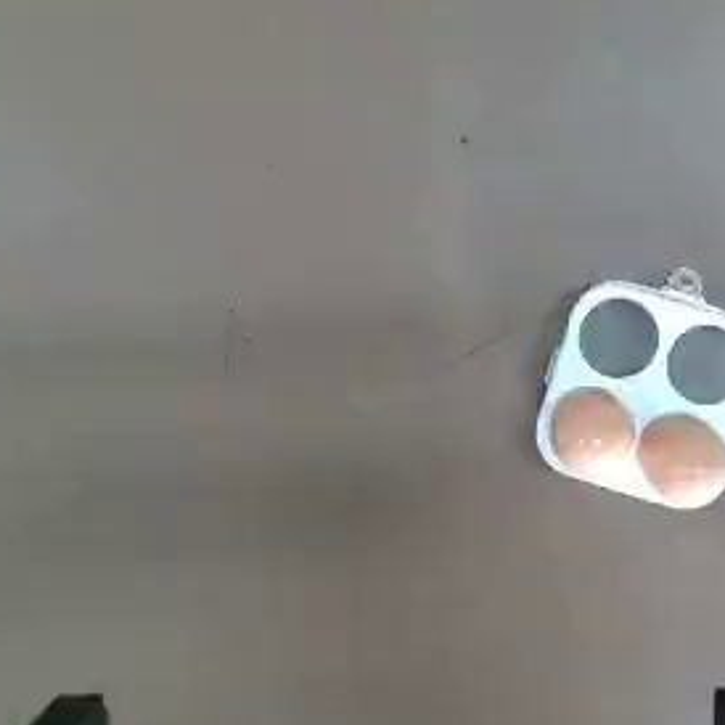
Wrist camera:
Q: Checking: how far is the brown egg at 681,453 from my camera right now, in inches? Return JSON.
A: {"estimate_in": 19.2}
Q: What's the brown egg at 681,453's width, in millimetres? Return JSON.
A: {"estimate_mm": 39}
